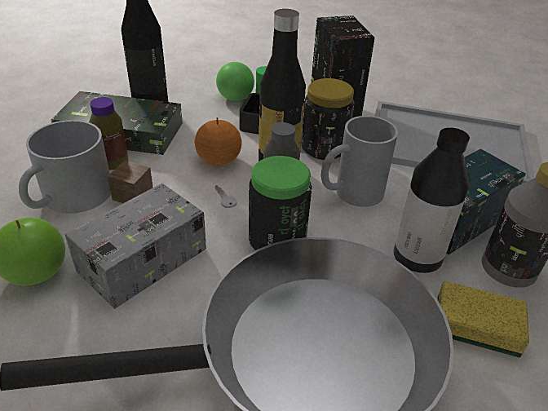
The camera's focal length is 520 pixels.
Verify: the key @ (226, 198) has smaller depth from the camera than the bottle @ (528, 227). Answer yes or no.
No.

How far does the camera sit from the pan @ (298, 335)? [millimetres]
539 mm.

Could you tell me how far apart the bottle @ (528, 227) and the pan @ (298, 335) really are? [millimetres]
271 mm.

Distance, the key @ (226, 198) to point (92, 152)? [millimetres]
181 mm.

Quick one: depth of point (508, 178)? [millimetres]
646 mm.

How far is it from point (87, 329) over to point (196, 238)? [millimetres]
153 mm.

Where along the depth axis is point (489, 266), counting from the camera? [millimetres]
616 mm.

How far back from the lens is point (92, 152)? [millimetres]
645 mm.

